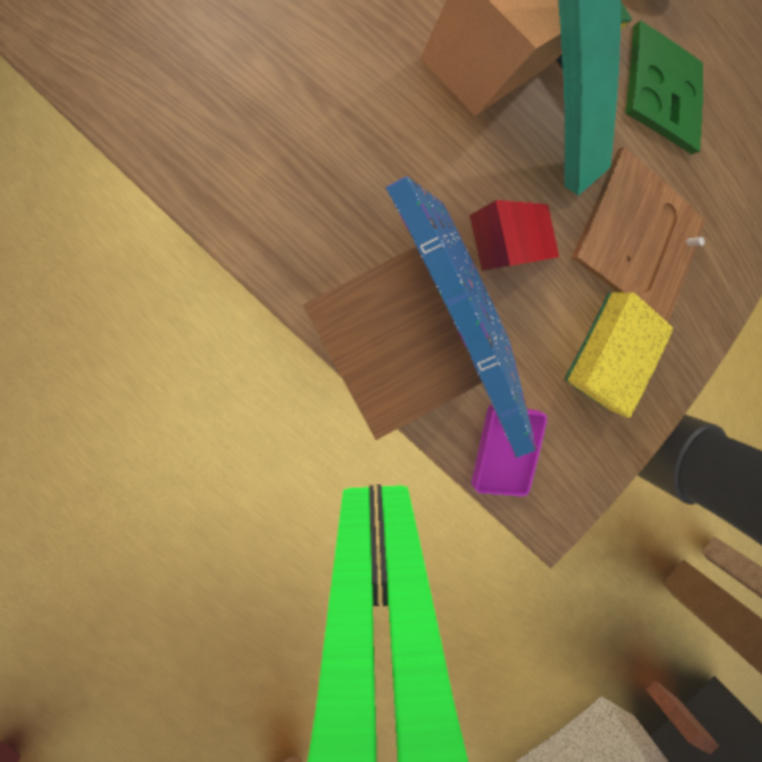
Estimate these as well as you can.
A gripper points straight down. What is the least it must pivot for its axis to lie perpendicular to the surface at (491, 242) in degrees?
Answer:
Approx. 90°.
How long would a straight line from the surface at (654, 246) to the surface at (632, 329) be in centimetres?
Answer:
Approx. 10.0 centimetres.
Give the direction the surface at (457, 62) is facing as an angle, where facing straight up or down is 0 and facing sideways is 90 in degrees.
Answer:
Approx. 90°.
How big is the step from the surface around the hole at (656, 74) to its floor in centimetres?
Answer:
Approx. 0.5 centimetres.
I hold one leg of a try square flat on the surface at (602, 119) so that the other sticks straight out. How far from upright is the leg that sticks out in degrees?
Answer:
Approx. 53°.
